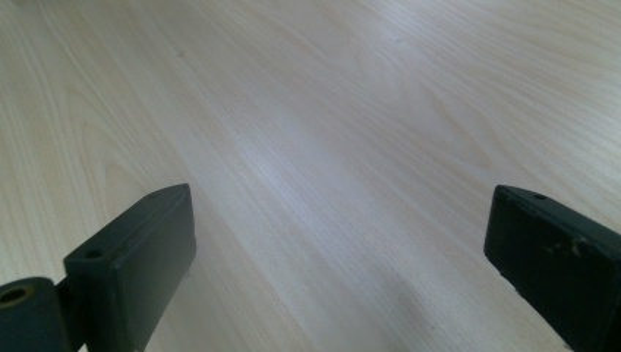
the point at (321, 311) further than 300 mm from cam
(Y/N) N.
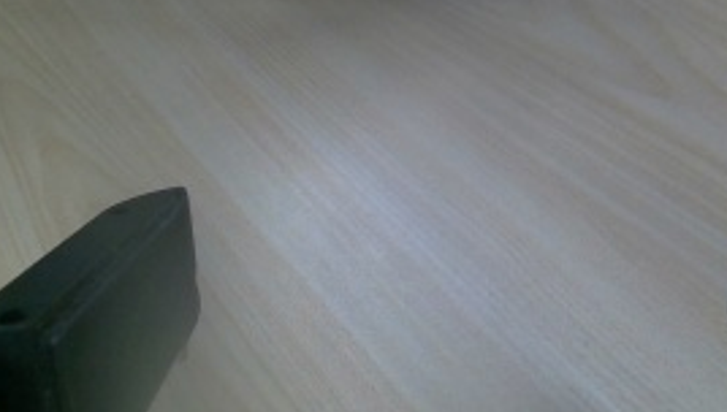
the point at (82, 6) further than 190 mm from cam
(Y/N) Y.
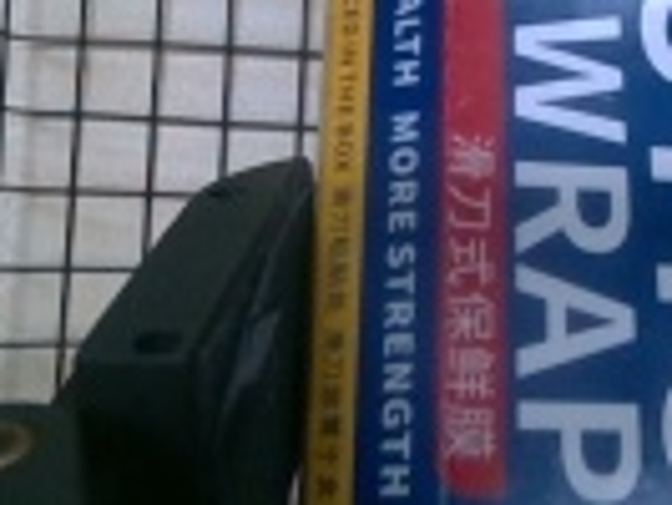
the point at (396, 330) further than 34 mm from cam
(Y/N) Y.
